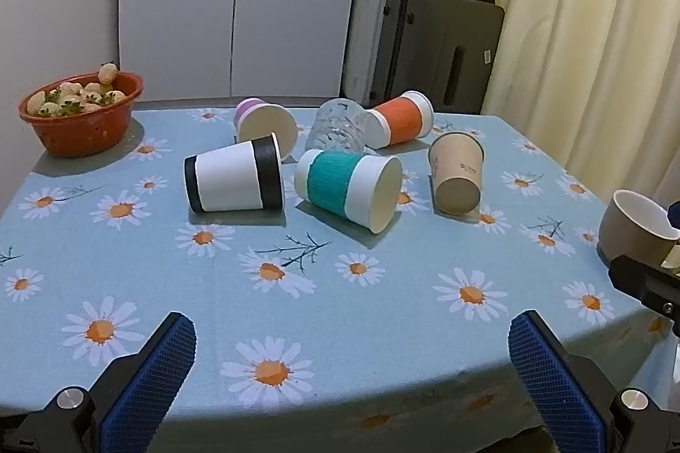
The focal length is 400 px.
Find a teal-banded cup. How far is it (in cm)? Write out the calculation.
Location: (354, 186)
Edges: (344, 217), (350, 154)
Size in pixels = sqrt((350 - 344)^2 + (217 - 154)^2) = 63 px
True size: about 6.0 cm
Distance from the camera = focal length * true size / size in pixels = 400 * 6.0 / 63 = 38.1 cm
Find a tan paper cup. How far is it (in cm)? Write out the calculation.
Location: (454, 155)
Edges: (431, 173), (481, 173)
Size in pixels = 481 - 431 = 50 px
True size: about 5.6 cm
Distance from the camera = focal length * true size / size in pixels = 400 * 5.6 / 50 = 44.8 cm
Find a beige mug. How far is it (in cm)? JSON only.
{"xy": [637, 227], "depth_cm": 34.6}
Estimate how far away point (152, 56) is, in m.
1.472
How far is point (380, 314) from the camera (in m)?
0.304
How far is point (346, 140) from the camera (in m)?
0.443
